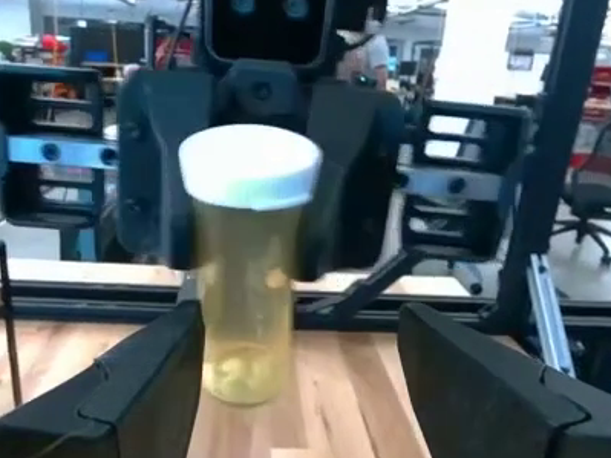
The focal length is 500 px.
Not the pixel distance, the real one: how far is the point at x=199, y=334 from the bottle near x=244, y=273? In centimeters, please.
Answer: Estimated: 1.7 cm.
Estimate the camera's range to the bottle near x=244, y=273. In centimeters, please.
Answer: It's 10.6 cm away.
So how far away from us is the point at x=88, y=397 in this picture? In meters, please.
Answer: Estimated at 0.062 m.
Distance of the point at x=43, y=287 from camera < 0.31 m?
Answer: No
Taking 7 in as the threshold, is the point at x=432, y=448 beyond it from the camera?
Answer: No
